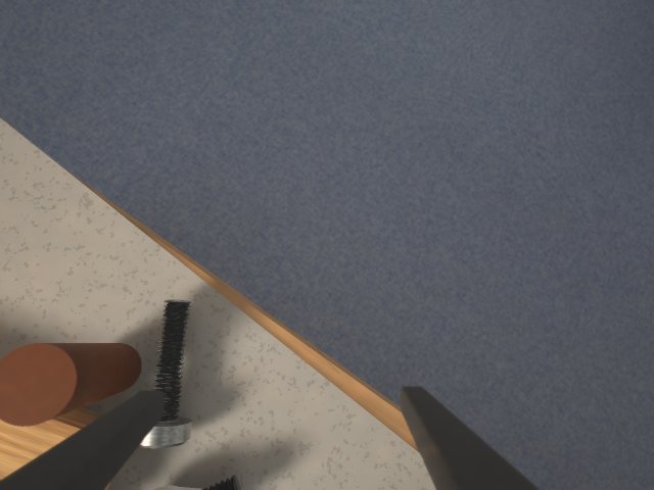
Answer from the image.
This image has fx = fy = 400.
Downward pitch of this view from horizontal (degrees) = 72
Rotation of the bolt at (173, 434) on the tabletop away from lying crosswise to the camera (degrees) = 89
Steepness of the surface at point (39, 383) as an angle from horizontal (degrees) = 0
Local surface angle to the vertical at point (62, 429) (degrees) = 89
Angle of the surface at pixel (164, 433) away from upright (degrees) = 77
